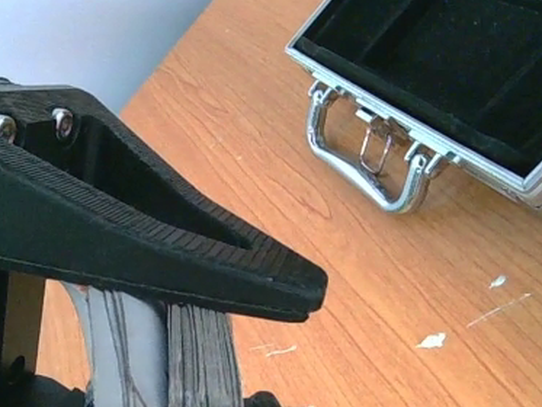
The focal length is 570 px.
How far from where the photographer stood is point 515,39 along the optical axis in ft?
1.01

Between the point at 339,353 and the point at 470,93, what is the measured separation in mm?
151

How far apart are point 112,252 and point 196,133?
396mm

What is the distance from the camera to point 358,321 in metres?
0.29

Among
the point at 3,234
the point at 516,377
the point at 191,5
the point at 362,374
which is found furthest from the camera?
the point at 191,5

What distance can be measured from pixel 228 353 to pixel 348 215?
249 millimetres

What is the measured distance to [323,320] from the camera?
0.31 m

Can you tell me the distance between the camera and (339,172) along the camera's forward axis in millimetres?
343

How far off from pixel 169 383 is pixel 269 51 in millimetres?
410

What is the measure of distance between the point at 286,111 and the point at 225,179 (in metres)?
0.07

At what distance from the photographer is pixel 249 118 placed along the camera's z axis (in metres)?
0.44

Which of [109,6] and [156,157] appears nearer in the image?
[156,157]

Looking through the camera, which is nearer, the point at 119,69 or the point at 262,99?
the point at 262,99

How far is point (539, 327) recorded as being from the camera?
9.55 inches

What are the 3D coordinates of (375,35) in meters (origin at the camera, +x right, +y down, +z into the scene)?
(0.063, -0.103, 0.361)

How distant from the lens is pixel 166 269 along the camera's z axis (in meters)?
0.09

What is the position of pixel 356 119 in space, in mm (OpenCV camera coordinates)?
(52, -52, 363)

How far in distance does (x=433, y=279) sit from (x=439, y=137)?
6.7 centimetres

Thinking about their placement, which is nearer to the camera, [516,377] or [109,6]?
[516,377]

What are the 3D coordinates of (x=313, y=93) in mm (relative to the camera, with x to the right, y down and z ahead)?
(25, -67, 358)

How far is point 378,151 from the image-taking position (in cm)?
33.8

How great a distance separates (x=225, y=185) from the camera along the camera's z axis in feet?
1.37

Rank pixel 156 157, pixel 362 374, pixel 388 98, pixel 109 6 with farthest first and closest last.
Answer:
1. pixel 109 6
2. pixel 388 98
3. pixel 362 374
4. pixel 156 157
